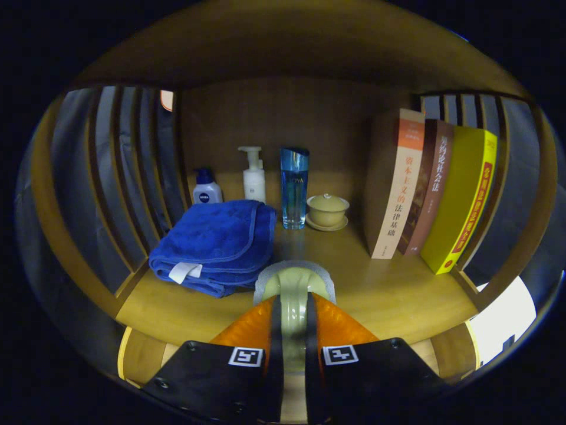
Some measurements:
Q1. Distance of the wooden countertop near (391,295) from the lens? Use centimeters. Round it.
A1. 22 centimeters

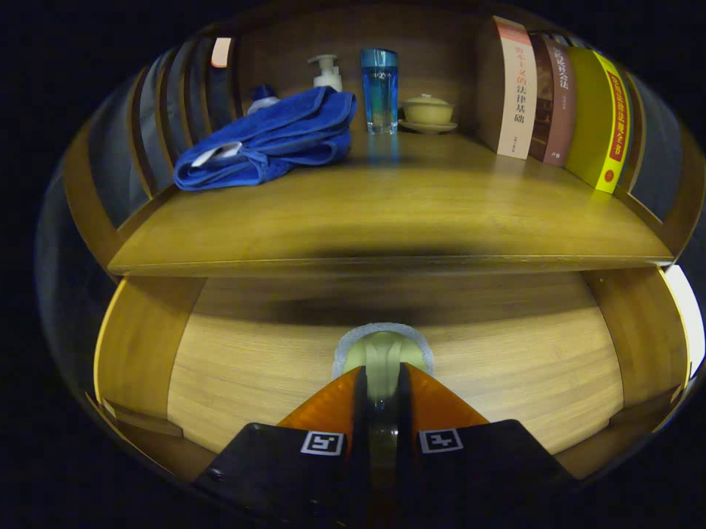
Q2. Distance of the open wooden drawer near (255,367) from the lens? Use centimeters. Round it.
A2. 19 centimeters

